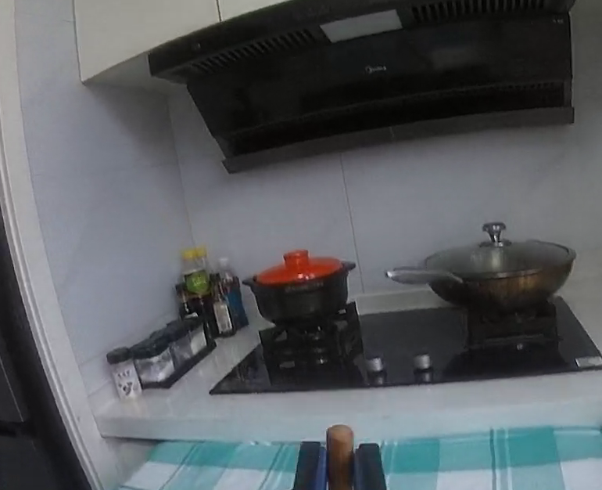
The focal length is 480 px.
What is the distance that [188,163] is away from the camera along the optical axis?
1.382 metres

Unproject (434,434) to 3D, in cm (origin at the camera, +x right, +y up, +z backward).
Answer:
(20.6, -28.8, -68.1)

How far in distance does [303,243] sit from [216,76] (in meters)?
0.510

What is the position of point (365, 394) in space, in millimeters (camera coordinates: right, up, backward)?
(109, -253, -783)

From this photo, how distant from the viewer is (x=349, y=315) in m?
1.086

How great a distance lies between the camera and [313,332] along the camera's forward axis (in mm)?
1009

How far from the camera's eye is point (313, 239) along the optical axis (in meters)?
1.306

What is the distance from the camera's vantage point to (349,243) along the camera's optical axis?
127.7 centimetres

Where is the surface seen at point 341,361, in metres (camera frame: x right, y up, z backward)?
(0.080, -0.231, -0.940)

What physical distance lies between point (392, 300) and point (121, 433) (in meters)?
0.749

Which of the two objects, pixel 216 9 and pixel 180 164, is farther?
pixel 180 164

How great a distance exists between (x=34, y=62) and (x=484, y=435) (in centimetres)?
111.8

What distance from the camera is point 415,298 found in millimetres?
1223

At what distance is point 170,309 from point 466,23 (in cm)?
99.8

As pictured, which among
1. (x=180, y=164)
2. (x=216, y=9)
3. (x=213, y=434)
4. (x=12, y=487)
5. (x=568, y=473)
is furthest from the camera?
(x=180, y=164)

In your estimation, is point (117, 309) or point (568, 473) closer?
point (568, 473)

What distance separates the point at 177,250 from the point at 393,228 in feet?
1.944

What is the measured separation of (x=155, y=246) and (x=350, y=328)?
1.809 ft

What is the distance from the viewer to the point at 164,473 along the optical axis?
72.7 centimetres

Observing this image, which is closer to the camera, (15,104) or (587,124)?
(15,104)

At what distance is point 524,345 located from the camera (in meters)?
0.819

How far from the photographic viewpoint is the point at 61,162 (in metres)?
0.938

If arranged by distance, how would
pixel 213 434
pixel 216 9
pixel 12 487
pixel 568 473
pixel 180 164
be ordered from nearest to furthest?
pixel 568 473, pixel 213 434, pixel 216 9, pixel 12 487, pixel 180 164
